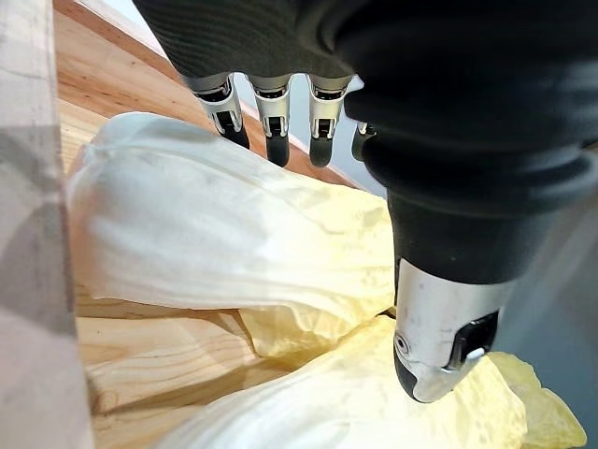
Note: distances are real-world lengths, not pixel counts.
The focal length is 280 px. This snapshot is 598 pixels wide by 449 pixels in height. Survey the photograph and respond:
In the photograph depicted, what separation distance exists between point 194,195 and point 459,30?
0.408 ft

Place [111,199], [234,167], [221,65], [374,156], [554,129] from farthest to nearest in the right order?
[234,167], [111,199], [221,65], [374,156], [554,129]

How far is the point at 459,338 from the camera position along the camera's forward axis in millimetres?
82

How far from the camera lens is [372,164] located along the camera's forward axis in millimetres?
66

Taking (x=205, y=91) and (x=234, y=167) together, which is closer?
(x=205, y=91)

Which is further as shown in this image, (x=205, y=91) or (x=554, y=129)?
(x=205, y=91)

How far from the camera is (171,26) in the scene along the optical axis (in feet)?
0.235

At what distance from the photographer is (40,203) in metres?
0.100

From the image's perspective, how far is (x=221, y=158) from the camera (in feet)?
0.478

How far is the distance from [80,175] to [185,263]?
0.056 meters

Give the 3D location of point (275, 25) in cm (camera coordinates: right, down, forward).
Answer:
(-0.7, -4.8, 6.5)

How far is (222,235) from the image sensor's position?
0.147 m

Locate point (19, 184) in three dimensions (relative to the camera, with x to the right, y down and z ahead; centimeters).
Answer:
(-9.7, -1.6, 9.4)

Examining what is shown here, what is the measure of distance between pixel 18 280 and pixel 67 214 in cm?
3.4

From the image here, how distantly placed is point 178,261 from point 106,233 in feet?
0.100

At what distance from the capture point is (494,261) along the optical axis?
0.066 meters

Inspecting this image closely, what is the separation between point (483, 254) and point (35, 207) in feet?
0.455

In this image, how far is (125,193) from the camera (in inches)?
4.78

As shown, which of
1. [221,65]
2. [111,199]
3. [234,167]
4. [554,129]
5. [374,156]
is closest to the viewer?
[554,129]

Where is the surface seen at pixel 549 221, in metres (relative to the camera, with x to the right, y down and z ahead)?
(0.054, -0.003, 0.063)

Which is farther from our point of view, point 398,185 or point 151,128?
point 151,128

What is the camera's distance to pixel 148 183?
0.126 m

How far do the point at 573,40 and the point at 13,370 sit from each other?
0.142 metres
